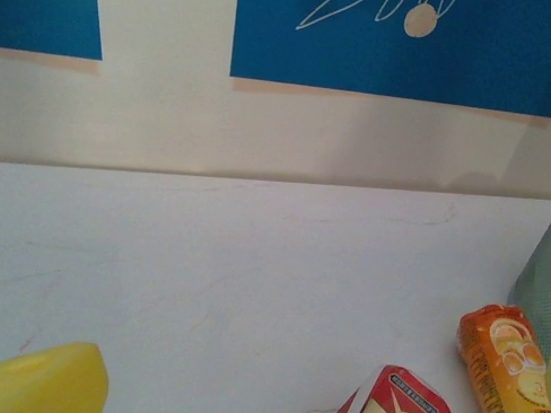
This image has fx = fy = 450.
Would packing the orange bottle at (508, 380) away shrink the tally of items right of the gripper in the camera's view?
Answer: yes
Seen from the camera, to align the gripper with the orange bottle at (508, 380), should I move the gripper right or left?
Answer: right
